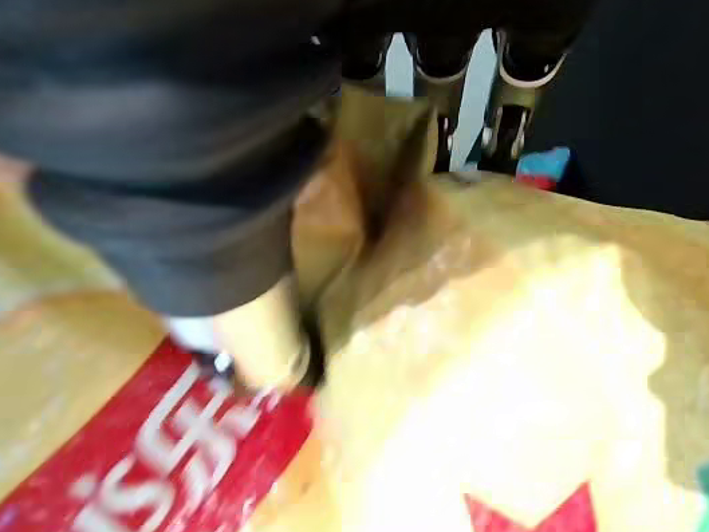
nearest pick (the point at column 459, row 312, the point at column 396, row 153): The point at column 459, row 312.
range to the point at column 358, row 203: 11.2 cm.
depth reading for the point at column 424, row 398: 9.1 cm.
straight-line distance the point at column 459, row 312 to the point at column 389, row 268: 2.1 cm.
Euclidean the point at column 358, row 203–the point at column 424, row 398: 5.2 cm.
